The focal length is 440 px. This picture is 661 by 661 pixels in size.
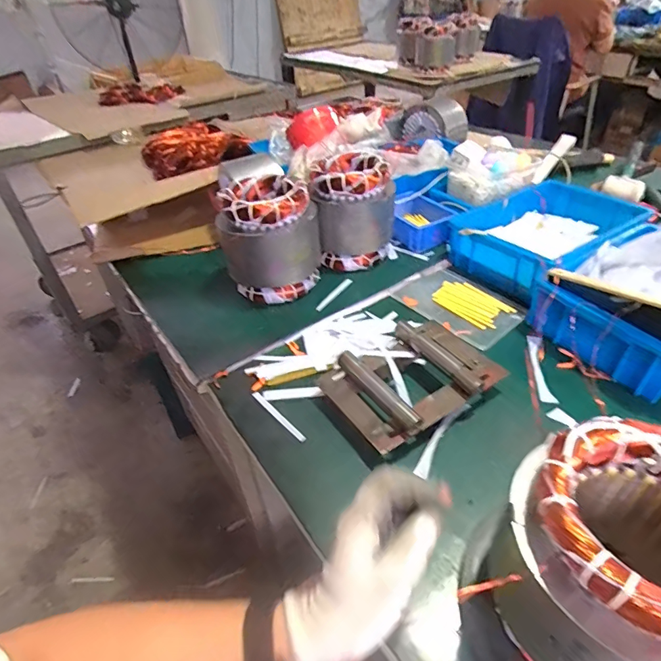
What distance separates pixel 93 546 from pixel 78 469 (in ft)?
1.042

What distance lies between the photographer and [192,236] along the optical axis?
940mm

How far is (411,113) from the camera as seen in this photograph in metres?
1.157

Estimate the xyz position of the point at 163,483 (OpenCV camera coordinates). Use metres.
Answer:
(-0.513, 0.471, 1.348)

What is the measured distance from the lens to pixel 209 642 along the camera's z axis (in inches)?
11.94

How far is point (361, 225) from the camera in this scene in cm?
74.3

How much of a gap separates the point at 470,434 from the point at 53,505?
141.0cm

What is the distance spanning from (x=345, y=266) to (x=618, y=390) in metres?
0.441

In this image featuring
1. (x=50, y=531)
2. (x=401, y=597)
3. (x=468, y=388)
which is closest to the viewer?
(x=401, y=597)

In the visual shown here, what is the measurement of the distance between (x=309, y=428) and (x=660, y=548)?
340 millimetres

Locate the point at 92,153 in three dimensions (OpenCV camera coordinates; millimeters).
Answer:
(-759, -566, 1404)

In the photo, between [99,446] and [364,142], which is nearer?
[364,142]

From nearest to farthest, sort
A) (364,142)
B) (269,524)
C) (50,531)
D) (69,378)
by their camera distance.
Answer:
(269,524) < (364,142) < (50,531) < (69,378)

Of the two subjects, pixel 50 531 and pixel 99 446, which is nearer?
pixel 50 531

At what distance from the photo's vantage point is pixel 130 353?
183.3 centimetres

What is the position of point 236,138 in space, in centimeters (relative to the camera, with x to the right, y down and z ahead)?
(-25.3, -51.6, 118.1)

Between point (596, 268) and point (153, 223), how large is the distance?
0.869 metres

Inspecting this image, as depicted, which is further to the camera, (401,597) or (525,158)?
(525,158)

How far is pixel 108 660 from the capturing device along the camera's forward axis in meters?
0.294

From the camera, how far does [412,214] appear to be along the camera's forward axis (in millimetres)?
883

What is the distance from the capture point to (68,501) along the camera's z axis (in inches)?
53.76

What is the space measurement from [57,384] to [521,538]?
196.6cm

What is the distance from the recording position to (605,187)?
941 mm
